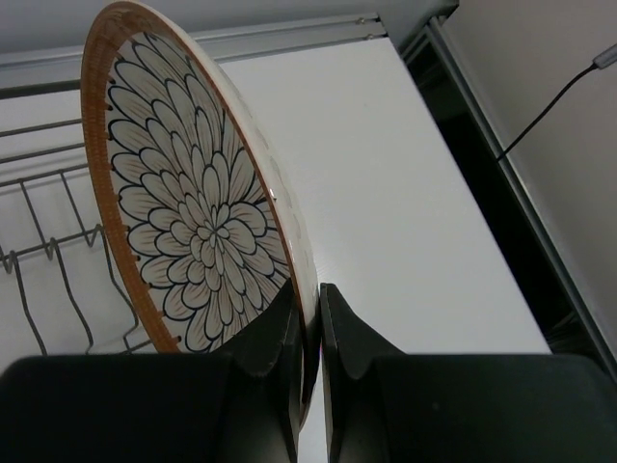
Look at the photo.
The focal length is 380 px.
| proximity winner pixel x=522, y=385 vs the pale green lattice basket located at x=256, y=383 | Can't see any pale green lattice basket |
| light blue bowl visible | 0 |
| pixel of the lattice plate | x=194, y=222 |
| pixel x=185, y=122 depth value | 174 millimeters |
